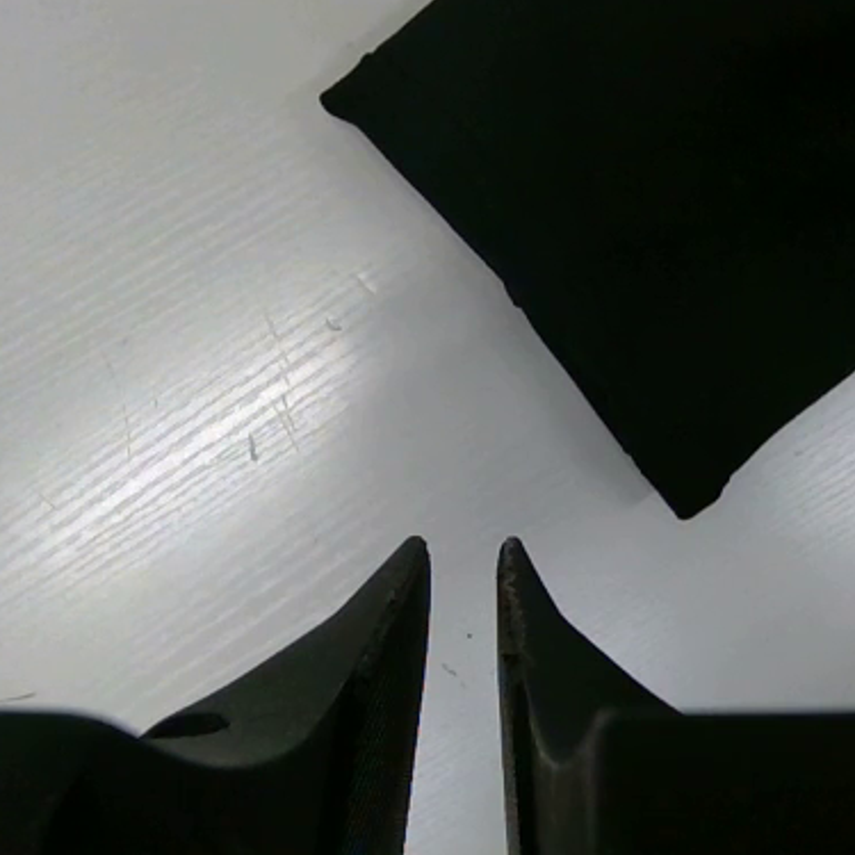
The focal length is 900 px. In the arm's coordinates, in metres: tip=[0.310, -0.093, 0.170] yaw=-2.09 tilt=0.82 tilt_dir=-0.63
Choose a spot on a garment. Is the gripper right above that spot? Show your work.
Garment: at (726, 124)
Spot straight below the gripper: (427, 466)
Offset right in the picture ≈ 0.098 m
Offset up in the picture ≈ 0.114 m
Picture right, in the arm's axes = (cos(yaw), sin(yaw)) = (cos(-2.09), sin(-2.09)) = (-0.496, -0.868)
Picture up, in the arm's axes = (-sin(yaw), cos(yaw)) = (0.868, -0.496)
Move = offset right * picture right + offset up * picture up = 0.098 * (-0.496, -0.868) + 0.114 * (0.868, -0.496) = (0.050, -0.142) m
Target = tip + move = (0.310, -0.093) + (0.050, -0.142) = (0.360, -0.235) m
Length of the move = sqrt(0.050^2 + (-0.142)^2) = 0.151 m
Lined up (within 0.02 m)? 0.151 >= 0.02, so no
